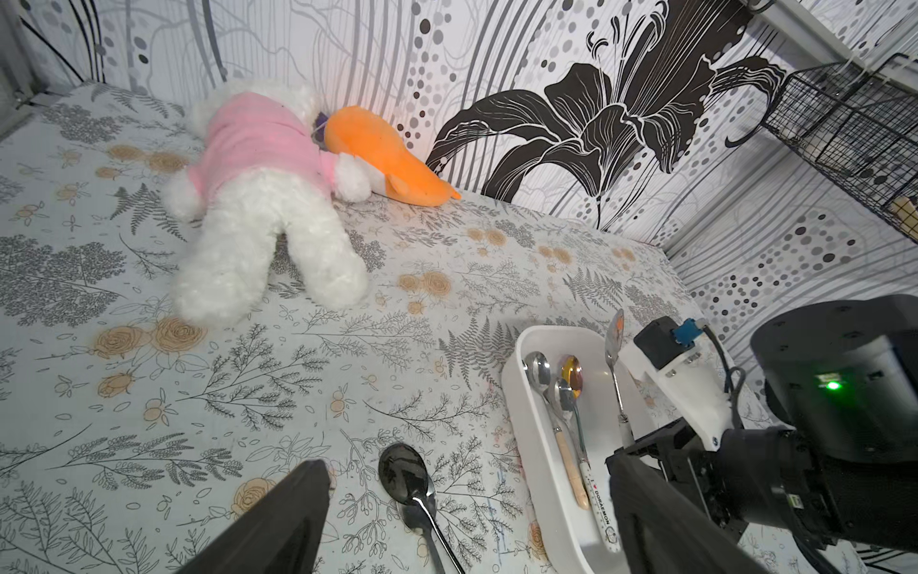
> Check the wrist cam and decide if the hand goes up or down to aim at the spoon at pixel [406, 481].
down
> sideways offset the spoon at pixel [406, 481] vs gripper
left: 53 millimeters
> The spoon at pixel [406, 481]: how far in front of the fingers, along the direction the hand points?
roughly 125 millimeters
